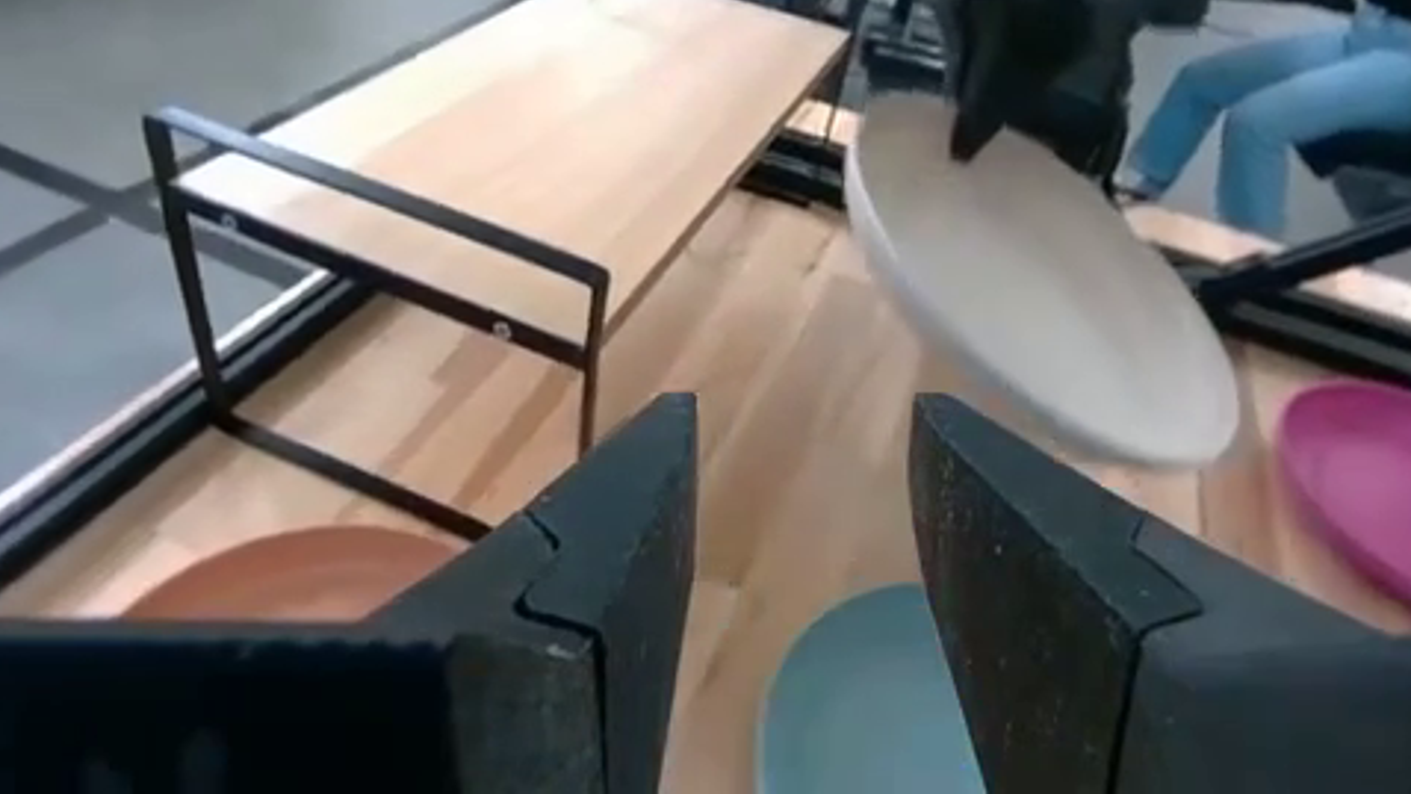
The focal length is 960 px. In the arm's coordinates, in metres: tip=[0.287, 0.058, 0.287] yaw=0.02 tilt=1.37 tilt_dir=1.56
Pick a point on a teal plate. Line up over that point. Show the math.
Teal plate: pixel (863, 724)
Where the gripper would land: below the picture
Offset right in the picture ≈ 0.089 m
Offset up in the picture ≈ 0.159 m
Picture right, in the arm's axes = (cos(yaw), sin(yaw)) = (cos(0.02), sin(0.02)) = (1.000, 0.020)
Picture up, in the arm's axes = (-sin(yaw), cos(yaw)) = (-0.020, 1.000)
Move = offset right * picture right + offset up * picture up = 0.089 * (1.000, 0.020) + 0.159 * (-0.020, 1.000) = (0.086, 0.161) m
Goal = tip + move = (0.287, 0.058) + (0.086, 0.161) = (0.373, 0.219) m
Length of the move = sqrt(0.086^2 + 0.161^2) = 0.183 m
Lined up already (within 0.02 m)? 0.183 >= 0.02, so no
